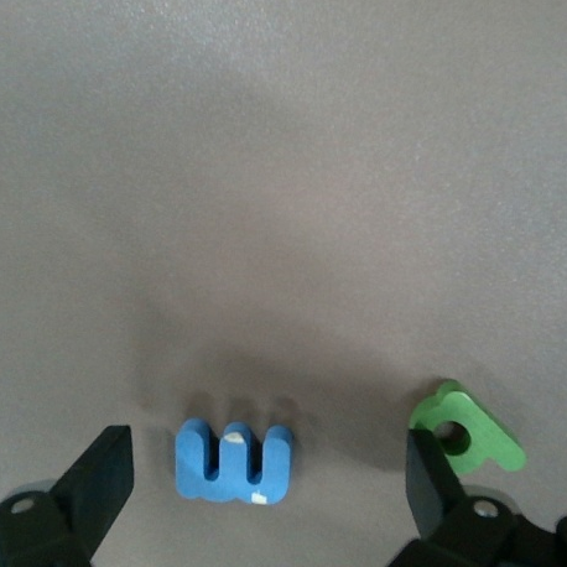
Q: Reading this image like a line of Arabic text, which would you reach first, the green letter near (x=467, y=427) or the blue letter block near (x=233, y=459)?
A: the green letter
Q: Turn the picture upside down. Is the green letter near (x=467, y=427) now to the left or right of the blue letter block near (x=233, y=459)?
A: left
